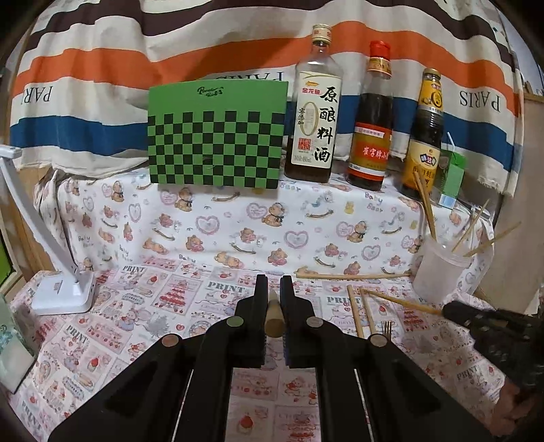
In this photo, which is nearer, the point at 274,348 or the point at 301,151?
the point at 274,348

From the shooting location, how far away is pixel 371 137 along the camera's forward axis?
26.5 cm

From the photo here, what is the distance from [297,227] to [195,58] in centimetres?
31.1

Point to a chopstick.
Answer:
(272, 316)

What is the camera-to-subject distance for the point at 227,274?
317 millimetres

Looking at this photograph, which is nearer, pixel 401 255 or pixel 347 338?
pixel 347 338

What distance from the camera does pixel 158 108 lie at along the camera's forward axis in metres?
0.200

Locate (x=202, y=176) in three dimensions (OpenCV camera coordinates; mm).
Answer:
(-85, -63, 245)

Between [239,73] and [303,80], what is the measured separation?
0.460 feet

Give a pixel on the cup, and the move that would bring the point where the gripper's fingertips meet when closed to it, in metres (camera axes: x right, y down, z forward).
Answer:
(438, 272), offset (0.270, 0.039, 0.119)

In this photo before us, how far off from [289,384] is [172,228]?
0.270m

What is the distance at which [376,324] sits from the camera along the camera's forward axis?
0.784 ft

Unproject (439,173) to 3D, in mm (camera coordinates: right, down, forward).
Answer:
(332, -106, 302)

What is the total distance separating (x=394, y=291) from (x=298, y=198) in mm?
233

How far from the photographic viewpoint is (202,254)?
12.71 inches

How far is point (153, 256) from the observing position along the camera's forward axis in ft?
1.063

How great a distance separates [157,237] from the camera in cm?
30.9

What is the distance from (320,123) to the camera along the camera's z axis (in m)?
0.259
